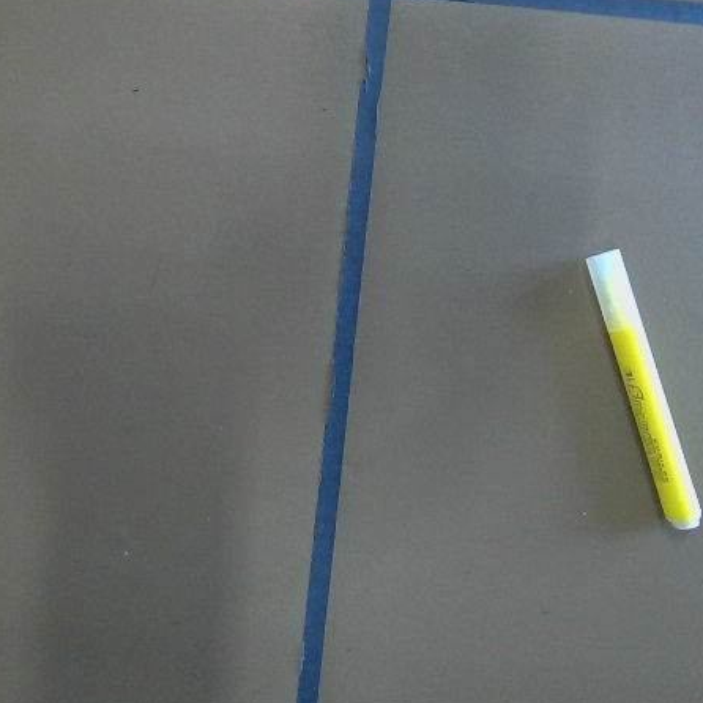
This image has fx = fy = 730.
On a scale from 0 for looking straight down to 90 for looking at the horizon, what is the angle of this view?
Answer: 3°.
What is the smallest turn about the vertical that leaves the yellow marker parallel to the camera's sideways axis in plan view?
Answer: 73°.
